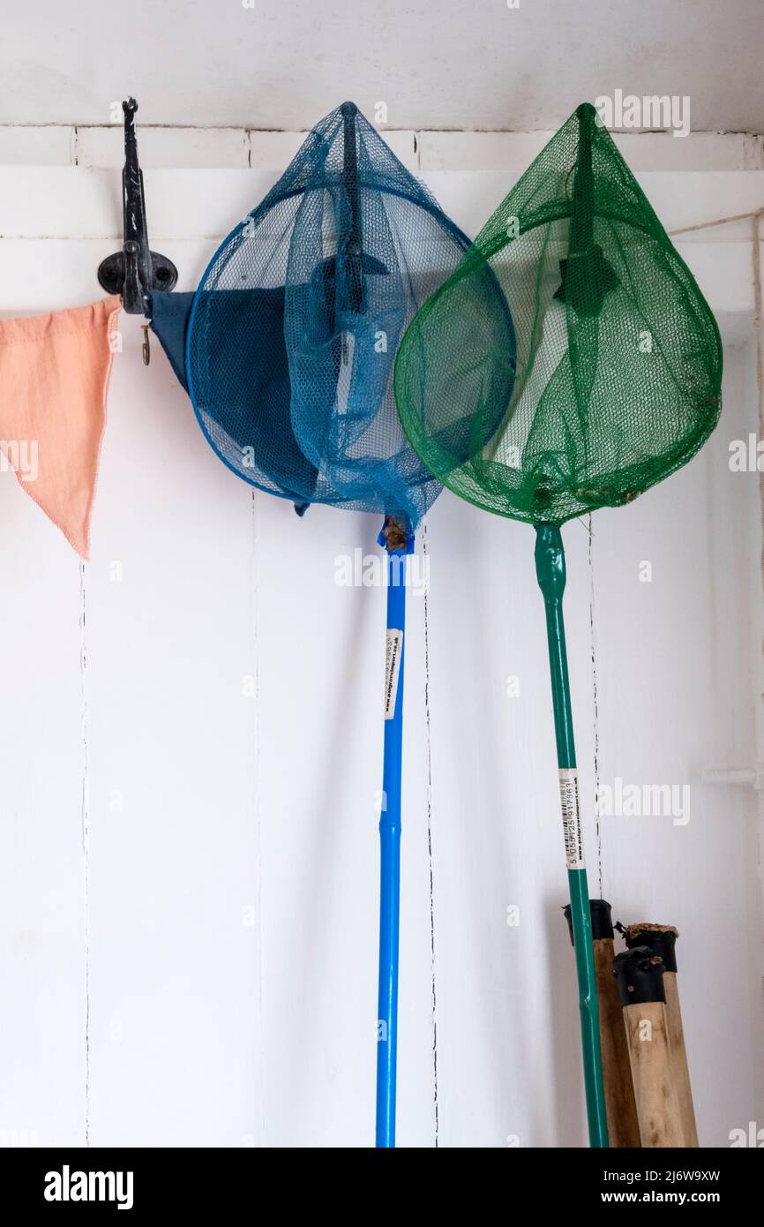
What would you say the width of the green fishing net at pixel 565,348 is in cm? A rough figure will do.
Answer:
21 cm
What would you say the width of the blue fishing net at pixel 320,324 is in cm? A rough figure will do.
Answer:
24 cm
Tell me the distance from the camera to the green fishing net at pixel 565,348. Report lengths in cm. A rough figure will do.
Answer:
105 cm or so.
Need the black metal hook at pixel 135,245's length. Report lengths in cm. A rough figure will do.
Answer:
around 15 cm
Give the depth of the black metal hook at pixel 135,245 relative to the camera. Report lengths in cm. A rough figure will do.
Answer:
109 cm or so.
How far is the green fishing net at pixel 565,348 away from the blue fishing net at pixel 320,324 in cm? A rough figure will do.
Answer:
Around 17 cm.
